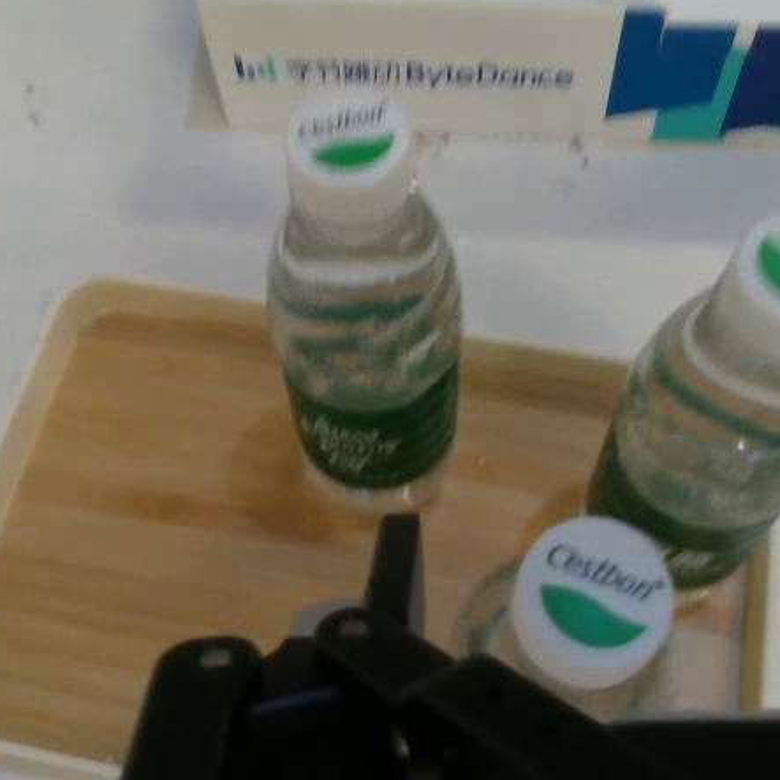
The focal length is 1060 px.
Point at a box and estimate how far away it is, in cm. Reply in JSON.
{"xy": [713, 39], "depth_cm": 44.9}
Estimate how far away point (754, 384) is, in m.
0.27
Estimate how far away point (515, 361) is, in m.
0.44
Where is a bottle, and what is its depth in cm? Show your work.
Position in the image: (361, 294)
Opposite edges: (268, 302), (460, 302)
Span in the image = 460 - 268 = 192 px
Physical span ~ 5.7 cm
Distance from the camera = focal length * physical span / span in the image = 1060 * 5.7 / 192 = 31.5 cm
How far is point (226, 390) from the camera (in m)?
0.45
